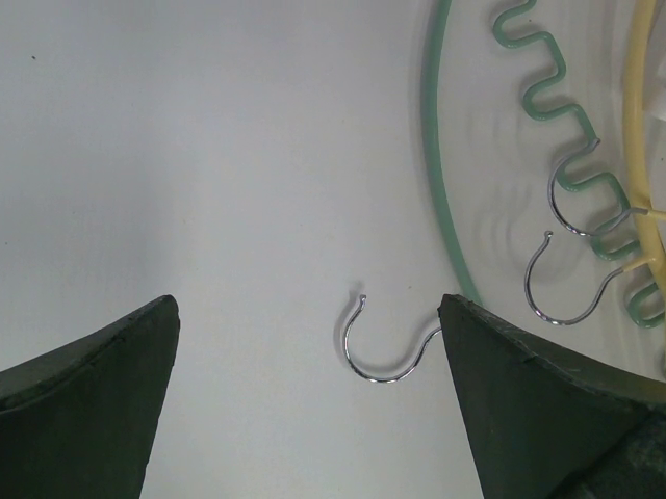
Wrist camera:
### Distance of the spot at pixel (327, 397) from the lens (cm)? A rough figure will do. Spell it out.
Twenty-seven centimetres

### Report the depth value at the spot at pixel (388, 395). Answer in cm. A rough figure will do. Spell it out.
Twenty-seven centimetres

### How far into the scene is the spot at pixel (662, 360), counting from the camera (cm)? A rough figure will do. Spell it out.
Twenty-eight centimetres

